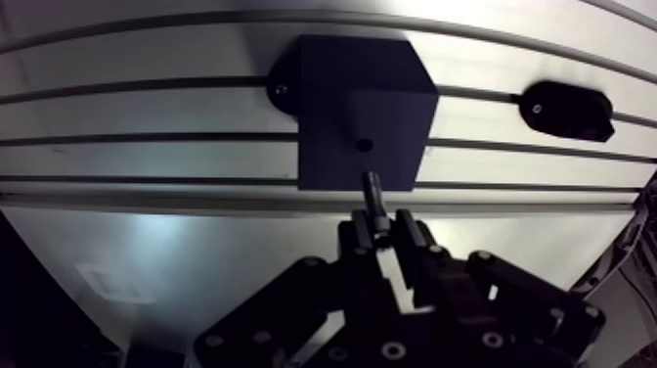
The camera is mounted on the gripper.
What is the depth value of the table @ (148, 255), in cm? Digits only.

39

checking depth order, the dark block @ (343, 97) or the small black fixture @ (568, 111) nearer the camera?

dark block

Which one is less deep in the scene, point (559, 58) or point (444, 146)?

point (559, 58)

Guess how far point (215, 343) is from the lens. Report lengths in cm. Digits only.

9

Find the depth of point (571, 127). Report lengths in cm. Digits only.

24

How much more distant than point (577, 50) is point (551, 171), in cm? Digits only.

9

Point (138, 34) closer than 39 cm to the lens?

Yes.

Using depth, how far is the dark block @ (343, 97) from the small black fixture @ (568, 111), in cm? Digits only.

20

